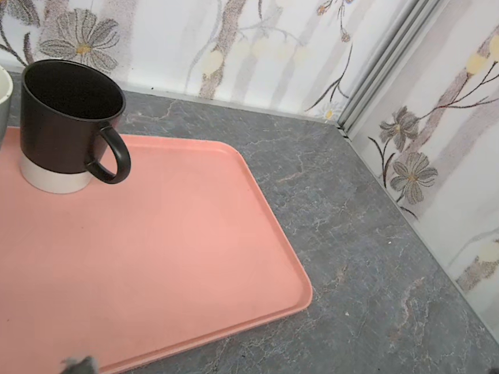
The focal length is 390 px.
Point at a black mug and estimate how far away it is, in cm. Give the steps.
Pixel: (72, 101)
Endpoints: (75, 63), (75, 190)
Span in the image = 190 − 63 = 127 px
Real span ≈ 12.2 cm
Distance = focal length × real span / span in the image = 390 × 12.2 / 127 = 37.5 cm
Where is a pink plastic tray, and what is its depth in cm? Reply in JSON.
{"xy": [18, 278], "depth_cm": 32.3}
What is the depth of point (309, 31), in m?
0.75
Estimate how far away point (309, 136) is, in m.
0.79
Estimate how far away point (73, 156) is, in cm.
36.9
